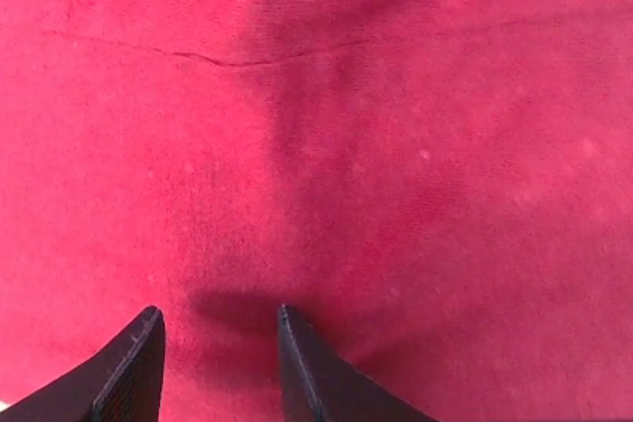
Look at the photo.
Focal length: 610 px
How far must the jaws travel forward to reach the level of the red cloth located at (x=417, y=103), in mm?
roughly 25 mm
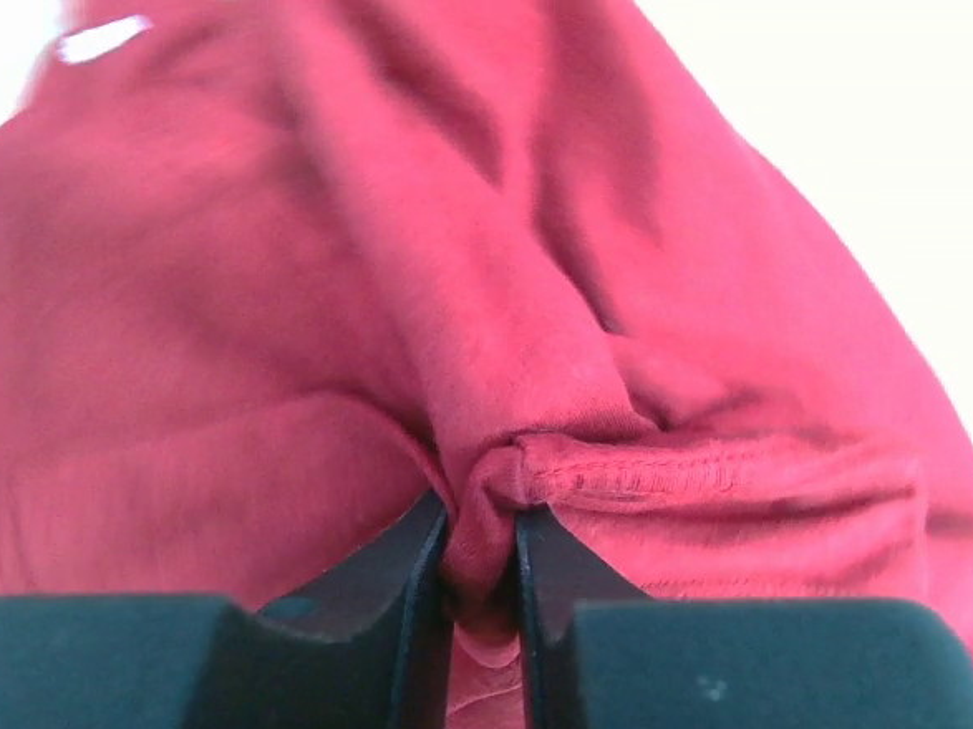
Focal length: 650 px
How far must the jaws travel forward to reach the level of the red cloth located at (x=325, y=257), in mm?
roughly 29 mm
